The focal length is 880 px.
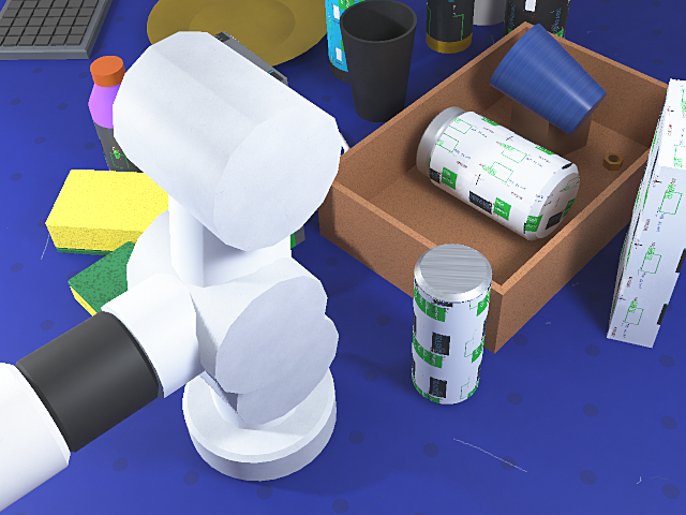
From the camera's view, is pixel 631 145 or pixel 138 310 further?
pixel 631 145

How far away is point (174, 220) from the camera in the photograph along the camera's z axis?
503 millimetres

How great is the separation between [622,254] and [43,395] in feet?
1.626

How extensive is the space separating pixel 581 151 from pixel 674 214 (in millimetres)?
272

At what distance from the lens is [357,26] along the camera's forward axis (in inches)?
35.12

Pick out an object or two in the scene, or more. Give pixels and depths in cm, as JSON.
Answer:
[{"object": "plate", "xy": [247, 23], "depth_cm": 104.6}, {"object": "cup", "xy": [378, 59], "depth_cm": 85.0}, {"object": "nut", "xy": [613, 161], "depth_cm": 85.9}, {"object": "sponge", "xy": [104, 210], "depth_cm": 79.4}]

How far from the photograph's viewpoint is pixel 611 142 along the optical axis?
34.57 inches

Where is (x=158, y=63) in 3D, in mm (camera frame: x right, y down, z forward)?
(-99, -104, 471)

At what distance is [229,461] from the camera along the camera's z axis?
2.075 ft

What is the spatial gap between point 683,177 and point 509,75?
0.825 feet

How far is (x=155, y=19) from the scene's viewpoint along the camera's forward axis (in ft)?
3.408

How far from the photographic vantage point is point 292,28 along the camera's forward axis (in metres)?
1.034

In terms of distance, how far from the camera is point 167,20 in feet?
3.420

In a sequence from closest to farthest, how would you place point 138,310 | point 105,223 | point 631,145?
point 138,310, point 105,223, point 631,145

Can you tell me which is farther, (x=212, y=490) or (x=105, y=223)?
(x=105, y=223)

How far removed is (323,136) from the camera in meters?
0.470

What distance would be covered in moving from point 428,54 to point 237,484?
0.552 metres

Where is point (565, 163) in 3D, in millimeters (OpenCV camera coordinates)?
(188, -79, 753)
